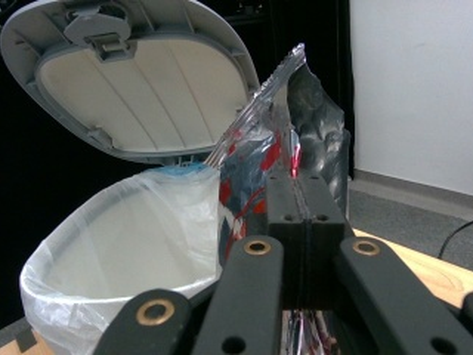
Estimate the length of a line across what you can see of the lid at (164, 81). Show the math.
Actual size ≈ 18.8 cm
Edges: (18, 81), (256, 81)
Size in the image = 256 − 18 = 238 px
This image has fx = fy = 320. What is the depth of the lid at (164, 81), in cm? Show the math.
Depth = focal length × actual size ÷ size in the image = 320 × 18.8 ÷ 238 = 25.3 cm
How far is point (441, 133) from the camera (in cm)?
162.6
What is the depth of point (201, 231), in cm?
37.3
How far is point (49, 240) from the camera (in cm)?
26.3
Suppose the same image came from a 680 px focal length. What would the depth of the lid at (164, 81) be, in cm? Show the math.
Depth = focal length × actual size ÷ size in the image = 680 × 18.8 ÷ 238 = 53.7 cm
